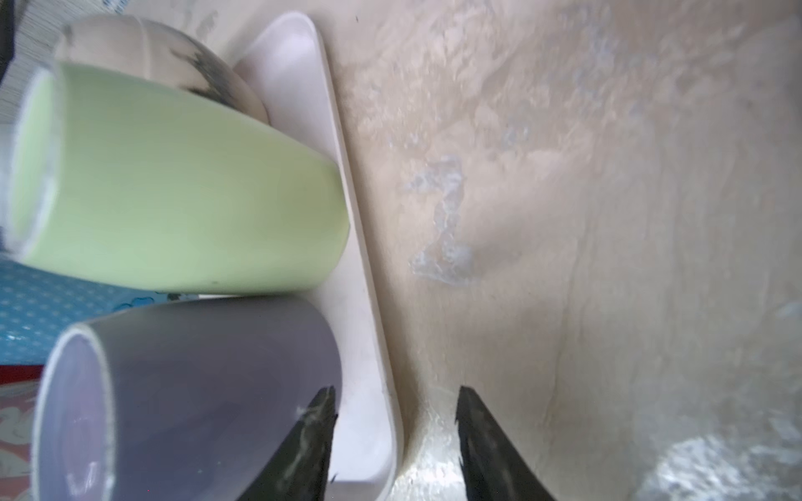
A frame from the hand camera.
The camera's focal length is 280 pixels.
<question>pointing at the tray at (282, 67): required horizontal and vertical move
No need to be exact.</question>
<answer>Left 8 centimeters and up 11 centimeters.</answer>
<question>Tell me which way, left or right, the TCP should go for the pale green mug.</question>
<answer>Left.</answer>
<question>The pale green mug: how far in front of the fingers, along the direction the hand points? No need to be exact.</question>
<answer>Around 2 centimeters.</answer>
